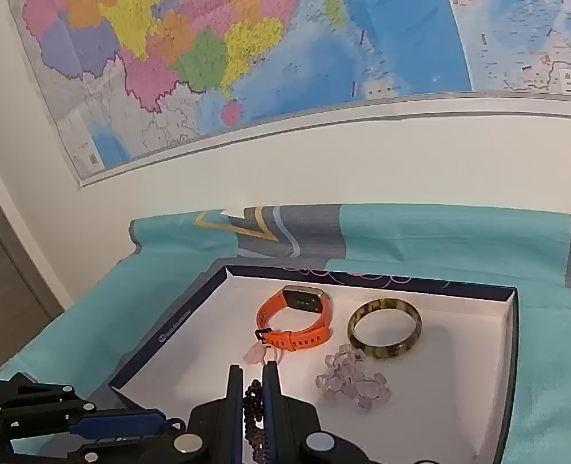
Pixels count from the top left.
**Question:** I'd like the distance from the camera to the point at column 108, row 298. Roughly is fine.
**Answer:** 48cm.

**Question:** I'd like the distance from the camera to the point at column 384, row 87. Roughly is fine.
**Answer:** 31cm.

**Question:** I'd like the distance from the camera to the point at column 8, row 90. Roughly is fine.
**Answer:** 68cm.

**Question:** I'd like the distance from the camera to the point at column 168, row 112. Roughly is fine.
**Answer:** 47cm.

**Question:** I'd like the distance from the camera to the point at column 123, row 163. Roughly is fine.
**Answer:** 59cm.

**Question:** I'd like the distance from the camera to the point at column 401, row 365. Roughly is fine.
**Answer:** 23cm.

